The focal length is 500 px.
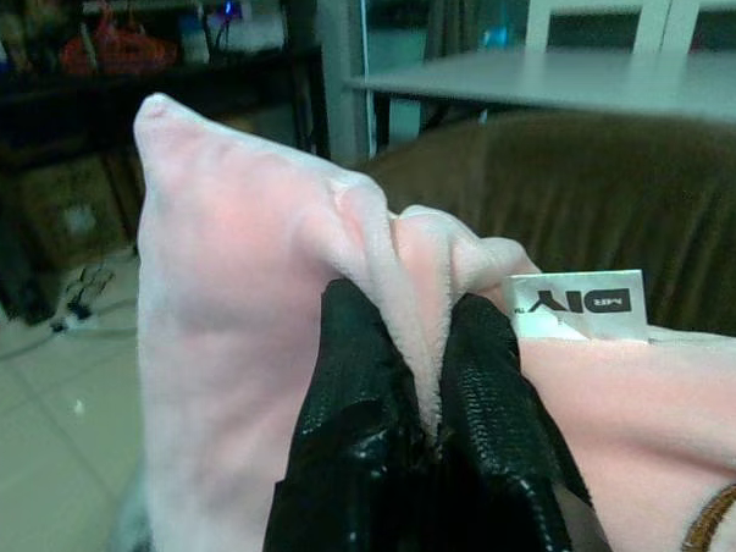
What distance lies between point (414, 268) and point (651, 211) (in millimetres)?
623

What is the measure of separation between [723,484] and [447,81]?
103.7 cm

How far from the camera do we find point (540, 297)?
0.105 metres

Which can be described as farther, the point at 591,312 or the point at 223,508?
the point at 223,508

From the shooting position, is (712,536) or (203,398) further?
(203,398)

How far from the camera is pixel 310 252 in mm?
101

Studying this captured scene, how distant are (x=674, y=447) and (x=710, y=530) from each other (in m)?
0.012

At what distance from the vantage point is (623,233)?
0.615 meters

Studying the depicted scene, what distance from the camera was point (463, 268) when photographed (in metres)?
0.086

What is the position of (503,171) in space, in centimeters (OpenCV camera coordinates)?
(19.7, -15.2, 71.8)

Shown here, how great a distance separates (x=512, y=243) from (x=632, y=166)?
0.612 m

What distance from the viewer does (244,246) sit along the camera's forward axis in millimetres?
116

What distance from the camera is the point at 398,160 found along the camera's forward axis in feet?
2.512

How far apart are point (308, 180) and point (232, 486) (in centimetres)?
8.3

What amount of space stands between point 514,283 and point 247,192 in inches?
2.60

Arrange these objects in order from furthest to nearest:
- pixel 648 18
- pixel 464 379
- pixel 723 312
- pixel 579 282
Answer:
pixel 648 18 → pixel 723 312 → pixel 579 282 → pixel 464 379

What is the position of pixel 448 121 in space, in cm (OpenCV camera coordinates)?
(17.4, -33.5, 106.7)

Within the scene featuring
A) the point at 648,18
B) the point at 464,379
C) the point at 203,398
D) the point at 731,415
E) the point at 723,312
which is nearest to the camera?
the point at 464,379

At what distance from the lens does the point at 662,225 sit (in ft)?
1.930

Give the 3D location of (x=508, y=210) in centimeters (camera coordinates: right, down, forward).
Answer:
(20.1, -9.3, 70.8)

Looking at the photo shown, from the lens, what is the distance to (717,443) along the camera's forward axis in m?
0.082

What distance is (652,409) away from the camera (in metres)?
0.090
